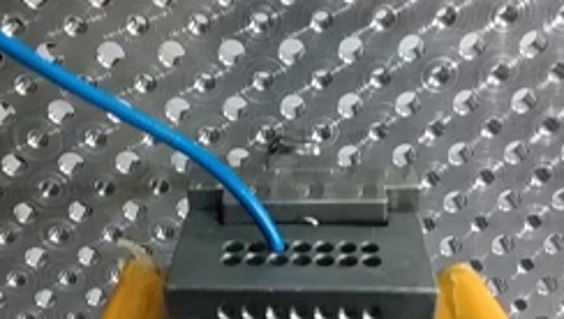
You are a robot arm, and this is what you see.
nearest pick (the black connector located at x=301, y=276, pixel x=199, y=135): black connector located at x=301, y=276
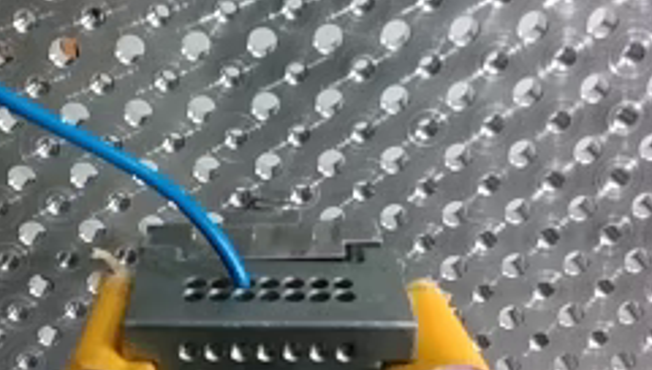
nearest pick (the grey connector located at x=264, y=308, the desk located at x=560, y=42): grey connector
